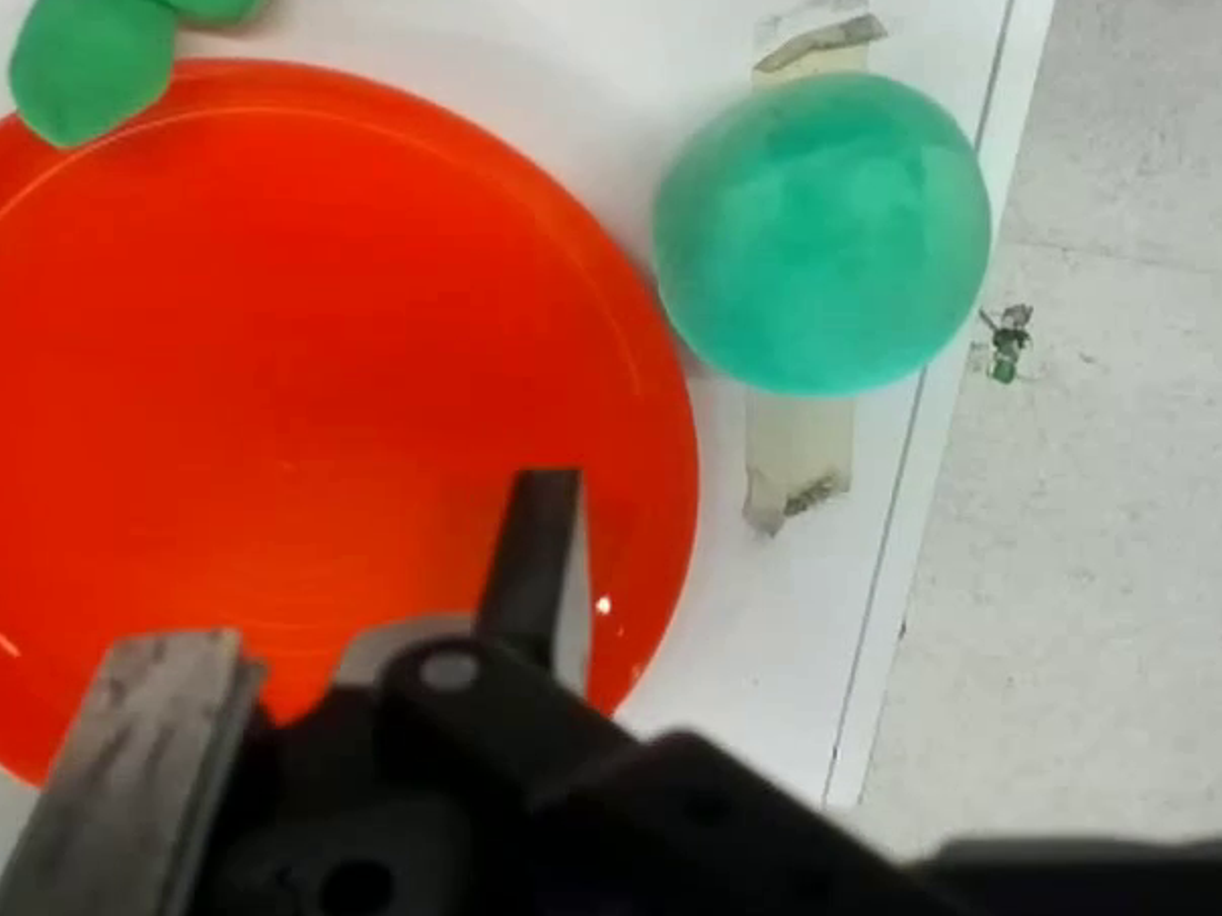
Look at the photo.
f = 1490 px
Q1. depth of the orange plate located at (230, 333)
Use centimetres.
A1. The camera is separated from the orange plate located at (230, 333) by 33 centimetres.

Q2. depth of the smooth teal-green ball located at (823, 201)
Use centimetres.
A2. The camera is separated from the smooth teal-green ball located at (823, 201) by 27 centimetres.

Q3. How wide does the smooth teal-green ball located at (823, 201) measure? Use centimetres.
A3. The breadth of the smooth teal-green ball located at (823, 201) is about 6 centimetres.

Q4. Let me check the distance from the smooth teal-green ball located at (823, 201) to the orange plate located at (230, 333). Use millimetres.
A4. distance from the smooth teal-green ball located at (823, 201) to the orange plate located at (230, 333) is roughly 141 millimetres

